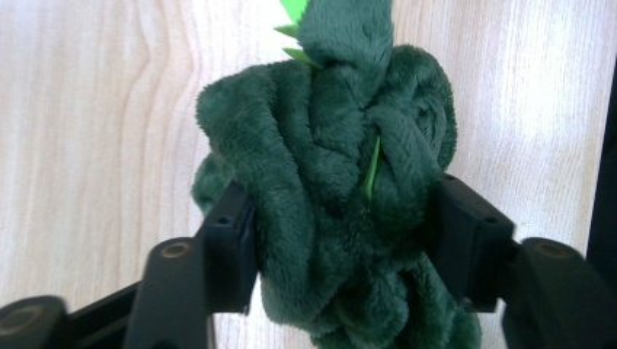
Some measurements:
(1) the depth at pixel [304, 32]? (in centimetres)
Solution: 8.9 centimetres or so.
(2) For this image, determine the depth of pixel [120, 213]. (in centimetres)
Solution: Approximately 17.7 centimetres.
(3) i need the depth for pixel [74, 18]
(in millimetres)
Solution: It's about 171 millimetres away.
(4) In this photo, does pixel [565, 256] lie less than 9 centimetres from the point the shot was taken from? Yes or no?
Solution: Yes
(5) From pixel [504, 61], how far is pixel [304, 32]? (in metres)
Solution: Around 0.136 metres.
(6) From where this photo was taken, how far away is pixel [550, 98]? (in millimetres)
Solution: The camera is 170 millimetres from pixel [550, 98].
